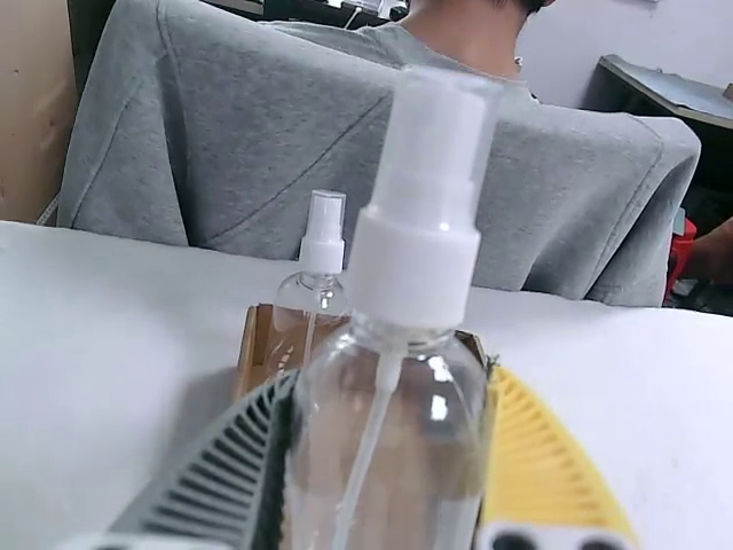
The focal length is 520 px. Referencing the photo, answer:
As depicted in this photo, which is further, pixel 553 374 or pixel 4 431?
pixel 553 374

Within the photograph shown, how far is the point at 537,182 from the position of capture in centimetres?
52.7

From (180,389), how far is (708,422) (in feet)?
1.413

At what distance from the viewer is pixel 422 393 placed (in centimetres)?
9.6

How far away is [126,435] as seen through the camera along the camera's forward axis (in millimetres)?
318

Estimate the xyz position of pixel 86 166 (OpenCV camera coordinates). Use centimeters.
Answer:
(-26.6, -10.5, 49.0)

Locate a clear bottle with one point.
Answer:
[388,435]

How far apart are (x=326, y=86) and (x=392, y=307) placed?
38.6cm

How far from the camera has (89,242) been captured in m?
0.469

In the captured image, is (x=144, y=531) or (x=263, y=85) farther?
(x=263, y=85)

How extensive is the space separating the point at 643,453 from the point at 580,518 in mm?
383

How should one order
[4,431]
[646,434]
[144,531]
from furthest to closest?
[646,434], [4,431], [144,531]

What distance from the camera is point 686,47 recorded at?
2429 millimetres

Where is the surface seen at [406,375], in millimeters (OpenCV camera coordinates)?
(7, 18, 95)

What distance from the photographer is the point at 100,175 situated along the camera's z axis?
48.9cm

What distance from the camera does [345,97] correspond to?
44.1cm

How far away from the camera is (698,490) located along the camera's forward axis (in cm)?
38.1

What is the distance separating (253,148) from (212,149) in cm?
4.1
